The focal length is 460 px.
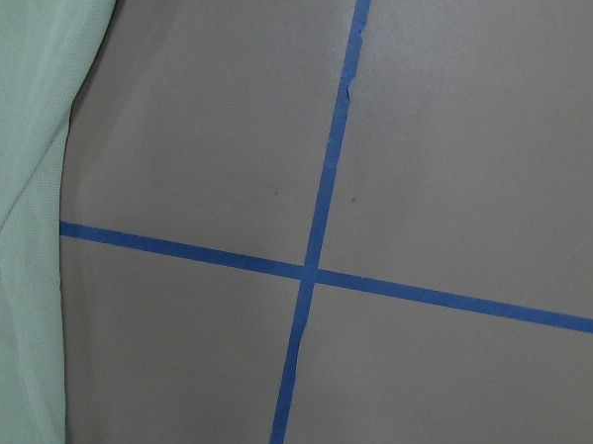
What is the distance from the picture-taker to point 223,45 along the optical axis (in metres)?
0.32

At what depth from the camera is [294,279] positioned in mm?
322

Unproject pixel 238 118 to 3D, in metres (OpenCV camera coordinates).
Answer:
(-0.041, -0.073, 0.321)

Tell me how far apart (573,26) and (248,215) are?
0.27m

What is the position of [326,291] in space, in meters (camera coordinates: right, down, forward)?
(0.021, 0.049, 0.322)

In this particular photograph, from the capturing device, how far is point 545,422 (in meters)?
0.33

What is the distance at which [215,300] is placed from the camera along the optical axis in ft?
1.05

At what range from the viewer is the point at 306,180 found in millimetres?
322

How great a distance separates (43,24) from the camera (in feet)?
1.05

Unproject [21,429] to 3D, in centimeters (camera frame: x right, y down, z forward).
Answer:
(-19.0, 14.4, 31.7)

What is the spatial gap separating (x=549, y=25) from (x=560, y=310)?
20.3 centimetres

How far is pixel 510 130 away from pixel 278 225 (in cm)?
17.8

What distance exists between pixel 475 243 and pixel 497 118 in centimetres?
9.0

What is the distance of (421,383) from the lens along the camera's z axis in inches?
12.73

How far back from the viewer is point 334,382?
1.058ft

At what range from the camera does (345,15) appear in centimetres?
32.2

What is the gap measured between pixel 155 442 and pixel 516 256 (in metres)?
0.28

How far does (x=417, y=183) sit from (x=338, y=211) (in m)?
0.06
